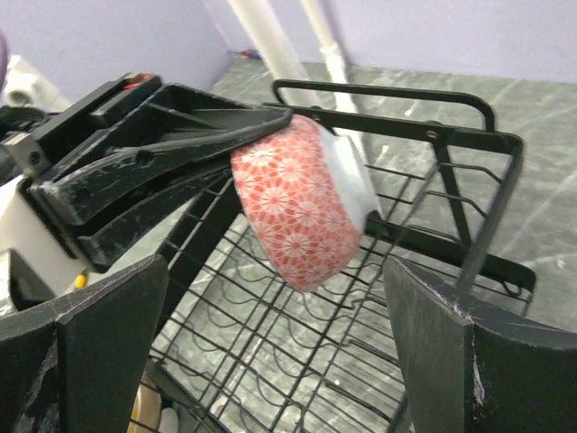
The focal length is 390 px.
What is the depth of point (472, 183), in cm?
49.3
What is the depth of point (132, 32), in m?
0.78
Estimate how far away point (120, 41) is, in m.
0.77
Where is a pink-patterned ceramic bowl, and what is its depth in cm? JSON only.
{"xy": [300, 171], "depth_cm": 19.6}
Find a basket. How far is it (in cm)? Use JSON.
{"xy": [273, 356], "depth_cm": 47.9}
